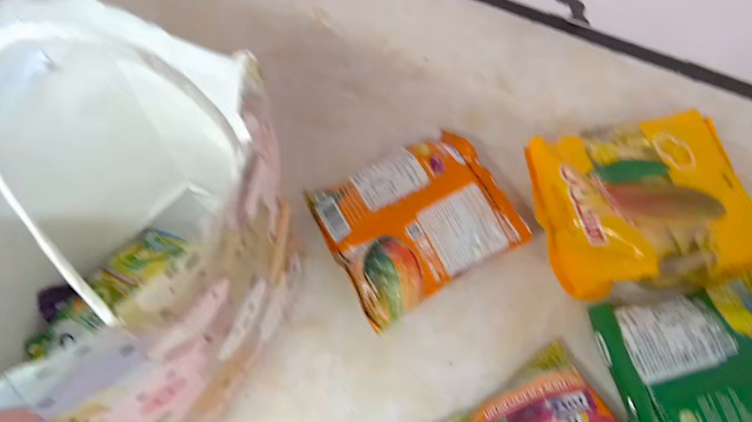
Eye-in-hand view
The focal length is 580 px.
- To swap the orange corn-chip packet near x=421, y=215 and the yellow packet near x=647, y=215, which way should someone at the camera slide the yellow packet near x=647, y=215, left or right?
- left
- Suppose a coordinate system puts the orange corn-chip packet near x=421, y=215 at a lower x than the yellow packet near x=647, y=215. Toward which image side, right or left, does x increase?
- right
